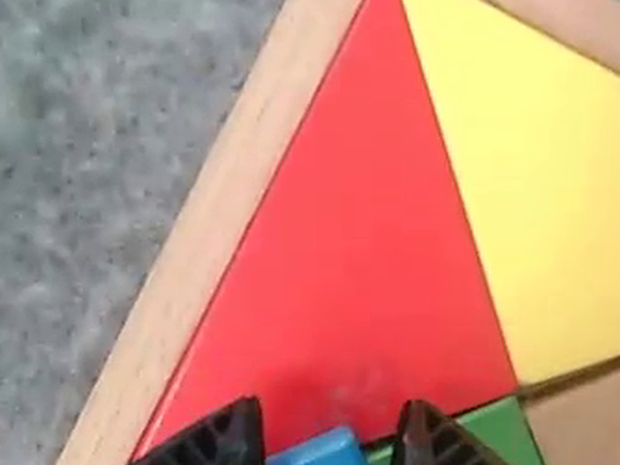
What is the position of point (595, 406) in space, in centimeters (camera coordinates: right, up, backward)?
(4.5, -2.8, -13.4)

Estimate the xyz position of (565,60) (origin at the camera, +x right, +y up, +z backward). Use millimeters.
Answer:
(40, 27, -134)

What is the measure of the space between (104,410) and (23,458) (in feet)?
0.068

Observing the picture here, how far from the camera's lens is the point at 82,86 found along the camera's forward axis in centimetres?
14.0

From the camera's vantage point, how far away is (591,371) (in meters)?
0.135

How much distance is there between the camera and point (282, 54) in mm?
132

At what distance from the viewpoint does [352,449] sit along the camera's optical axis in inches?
5.01

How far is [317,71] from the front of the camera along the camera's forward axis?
0.433ft

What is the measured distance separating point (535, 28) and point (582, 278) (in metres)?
0.040

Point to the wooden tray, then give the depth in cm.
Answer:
[198, 252], 13.1 cm

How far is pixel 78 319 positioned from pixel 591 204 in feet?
0.280

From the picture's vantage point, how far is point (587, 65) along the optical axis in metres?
0.134

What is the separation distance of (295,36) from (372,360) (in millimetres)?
52

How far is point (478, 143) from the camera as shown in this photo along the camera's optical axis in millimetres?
133

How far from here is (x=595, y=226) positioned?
13.4 cm
